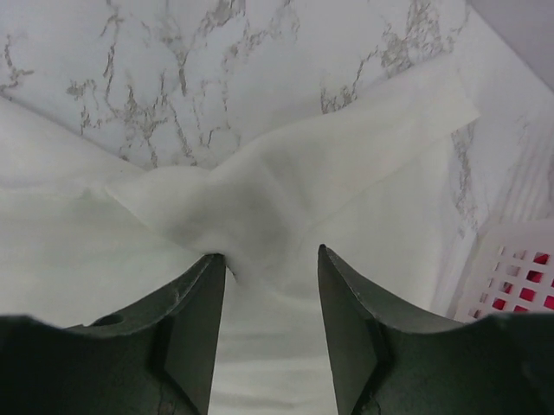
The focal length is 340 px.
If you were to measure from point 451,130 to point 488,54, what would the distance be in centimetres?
5.7

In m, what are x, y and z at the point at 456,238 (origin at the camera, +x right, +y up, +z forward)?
(0.120, -0.020, 0.223)

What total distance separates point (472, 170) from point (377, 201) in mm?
78

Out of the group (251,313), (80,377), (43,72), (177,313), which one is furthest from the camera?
(251,313)

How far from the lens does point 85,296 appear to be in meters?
0.141

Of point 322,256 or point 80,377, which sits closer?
point 80,377

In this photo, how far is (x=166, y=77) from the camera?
5.60 inches

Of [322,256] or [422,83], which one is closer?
[322,256]

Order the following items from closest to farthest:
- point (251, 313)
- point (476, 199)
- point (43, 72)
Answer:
point (43, 72), point (251, 313), point (476, 199)

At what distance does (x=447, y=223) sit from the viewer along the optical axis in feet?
0.713

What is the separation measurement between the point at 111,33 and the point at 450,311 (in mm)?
250

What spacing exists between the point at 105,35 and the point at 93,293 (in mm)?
105

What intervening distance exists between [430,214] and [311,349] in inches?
4.32

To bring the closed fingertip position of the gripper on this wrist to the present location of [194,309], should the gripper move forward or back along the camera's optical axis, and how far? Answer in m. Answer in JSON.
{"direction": "back", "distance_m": 0.059}

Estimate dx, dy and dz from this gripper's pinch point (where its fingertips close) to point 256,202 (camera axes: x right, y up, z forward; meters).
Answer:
(-0.007, 0.023, 0.007)

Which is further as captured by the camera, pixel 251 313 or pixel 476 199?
pixel 476 199

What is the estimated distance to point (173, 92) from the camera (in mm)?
144

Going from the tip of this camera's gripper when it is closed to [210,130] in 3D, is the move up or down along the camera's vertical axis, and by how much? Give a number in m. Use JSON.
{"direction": "up", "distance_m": 0.056}

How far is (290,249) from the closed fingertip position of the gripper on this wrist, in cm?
2.3

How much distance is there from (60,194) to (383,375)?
0.132m

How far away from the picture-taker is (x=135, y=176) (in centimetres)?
14.1

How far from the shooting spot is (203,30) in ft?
0.477

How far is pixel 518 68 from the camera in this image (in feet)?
0.734

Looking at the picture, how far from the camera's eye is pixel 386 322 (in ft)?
0.223

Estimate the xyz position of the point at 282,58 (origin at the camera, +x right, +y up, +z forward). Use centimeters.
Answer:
(0.3, 7.1, 16.1)

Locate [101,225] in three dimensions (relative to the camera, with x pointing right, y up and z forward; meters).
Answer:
(-0.072, -0.007, 0.140)

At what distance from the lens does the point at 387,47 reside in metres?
0.182
